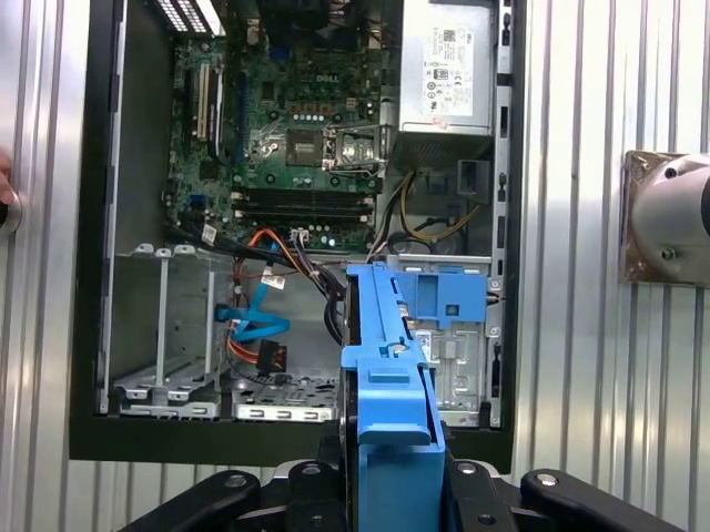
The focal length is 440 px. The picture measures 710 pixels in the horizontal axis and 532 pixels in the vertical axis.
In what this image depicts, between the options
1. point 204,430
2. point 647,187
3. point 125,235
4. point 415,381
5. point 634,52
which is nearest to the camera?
point 415,381

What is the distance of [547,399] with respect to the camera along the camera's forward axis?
53.0 cm

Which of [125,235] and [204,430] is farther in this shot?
[125,235]

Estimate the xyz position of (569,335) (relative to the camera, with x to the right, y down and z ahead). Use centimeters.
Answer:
(26.4, 7.8, 53.1)

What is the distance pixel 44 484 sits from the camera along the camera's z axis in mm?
520

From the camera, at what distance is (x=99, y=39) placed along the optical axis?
35.3 centimetres

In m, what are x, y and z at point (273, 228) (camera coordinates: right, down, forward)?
(-0.087, -0.047, 0.487)

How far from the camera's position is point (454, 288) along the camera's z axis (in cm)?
35.6

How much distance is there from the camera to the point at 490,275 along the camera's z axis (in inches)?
14.20

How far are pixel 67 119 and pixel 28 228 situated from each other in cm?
14.1

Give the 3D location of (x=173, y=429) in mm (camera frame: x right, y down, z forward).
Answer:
(-143, 127, 349)

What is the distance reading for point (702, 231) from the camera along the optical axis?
0.441m

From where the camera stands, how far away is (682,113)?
1.766ft

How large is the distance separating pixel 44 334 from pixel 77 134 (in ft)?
0.802

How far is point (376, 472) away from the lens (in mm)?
108

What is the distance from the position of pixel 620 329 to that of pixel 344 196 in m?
0.372

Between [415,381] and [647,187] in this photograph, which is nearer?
[415,381]

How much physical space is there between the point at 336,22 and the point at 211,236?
24.4cm

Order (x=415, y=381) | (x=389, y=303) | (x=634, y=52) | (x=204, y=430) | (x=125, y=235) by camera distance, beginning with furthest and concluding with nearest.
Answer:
(x=634, y=52) → (x=125, y=235) → (x=204, y=430) → (x=389, y=303) → (x=415, y=381)

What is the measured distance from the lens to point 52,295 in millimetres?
524

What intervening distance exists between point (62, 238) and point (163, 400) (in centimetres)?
29.0

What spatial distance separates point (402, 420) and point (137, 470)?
0.534 m

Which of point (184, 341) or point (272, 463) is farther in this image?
point (184, 341)
